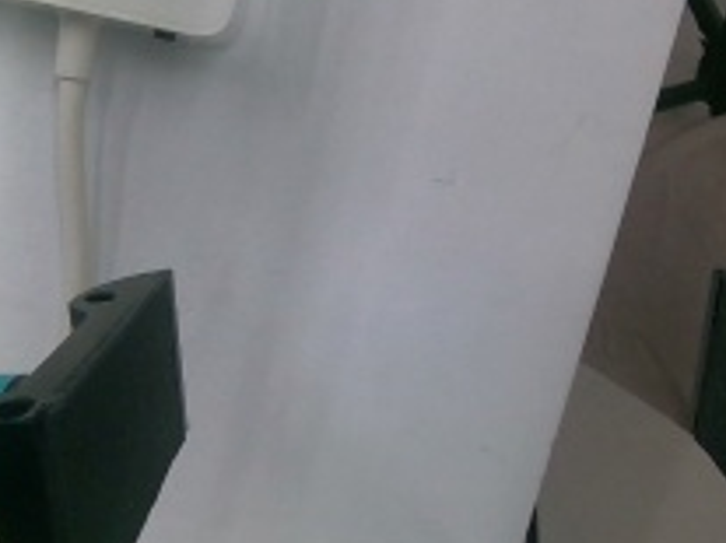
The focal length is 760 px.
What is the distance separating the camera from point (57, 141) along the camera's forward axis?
226mm

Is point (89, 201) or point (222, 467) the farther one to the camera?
point (222, 467)

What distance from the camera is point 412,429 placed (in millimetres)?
265

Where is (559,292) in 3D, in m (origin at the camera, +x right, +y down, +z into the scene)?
(0.067, 0.007, 0.258)

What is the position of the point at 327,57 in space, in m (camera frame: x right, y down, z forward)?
(-0.011, -0.065, 0.236)

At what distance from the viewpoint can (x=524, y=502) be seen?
274 millimetres

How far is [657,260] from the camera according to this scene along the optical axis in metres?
0.410

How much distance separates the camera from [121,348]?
8.9 centimetres

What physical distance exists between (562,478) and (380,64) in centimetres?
92.6

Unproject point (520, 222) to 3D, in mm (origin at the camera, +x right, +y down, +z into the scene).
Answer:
(52, -16, 252)

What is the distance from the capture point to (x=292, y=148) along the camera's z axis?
0.792 feet

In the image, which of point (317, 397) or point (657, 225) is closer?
point (317, 397)

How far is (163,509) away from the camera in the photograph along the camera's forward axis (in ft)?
0.869

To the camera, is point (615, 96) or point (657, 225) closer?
point (615, 96)

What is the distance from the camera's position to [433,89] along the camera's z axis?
0.789 feet

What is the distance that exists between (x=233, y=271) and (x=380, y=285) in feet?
0.159

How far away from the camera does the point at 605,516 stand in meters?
1.068

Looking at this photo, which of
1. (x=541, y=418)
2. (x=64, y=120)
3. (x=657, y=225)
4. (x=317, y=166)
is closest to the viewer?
(x=64, y=120)

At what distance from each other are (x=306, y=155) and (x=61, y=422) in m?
0.176

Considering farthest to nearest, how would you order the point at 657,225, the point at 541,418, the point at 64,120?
the point at 657,225
the point at 541,418
the point at 64,120

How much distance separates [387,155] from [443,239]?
0.033m

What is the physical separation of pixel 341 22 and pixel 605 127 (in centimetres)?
9.0

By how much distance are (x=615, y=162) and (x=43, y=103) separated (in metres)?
0.180
